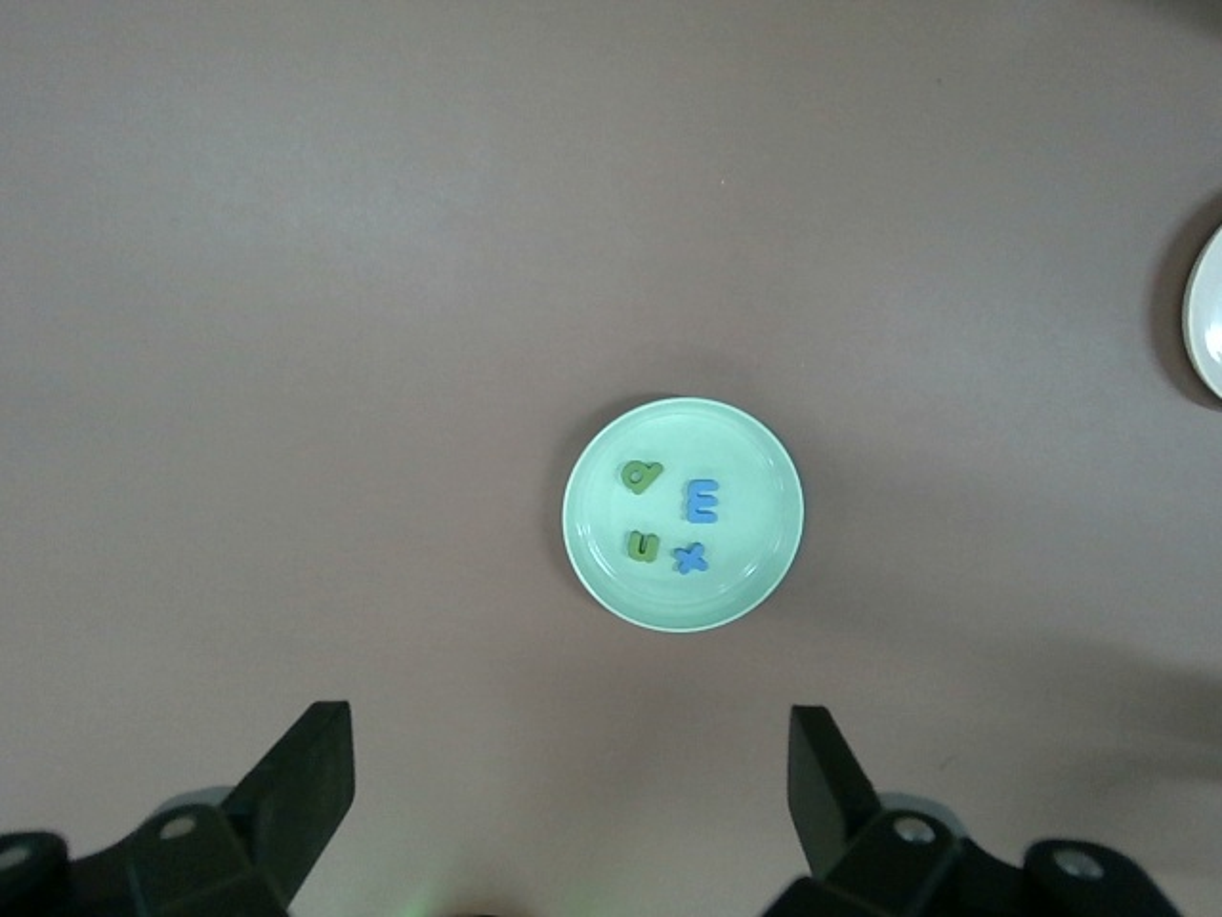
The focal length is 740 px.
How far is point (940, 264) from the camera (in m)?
0.612
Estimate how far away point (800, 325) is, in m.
0.615
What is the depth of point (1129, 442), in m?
0.651
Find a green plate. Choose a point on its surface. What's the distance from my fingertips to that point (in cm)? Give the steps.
Where the fingertips would meet: pixel (570, 746), depth ≈ 16.4 cm
Green plate: pixel (680, 524), depth ≈ 63.7 cm
Forward = object depth - fingertip depth = 63.7 - 16.4 = 47.3 cm
Right of the fingertips ≈ 6.5 cm
Down from the fingertips ≈ -1.3 cm
Distance = sqrt(forward^2 + right^2 + down^2) = sqrt(47.3^2 + 6.5^2 + (-1.3)^2) = 47.8 cm
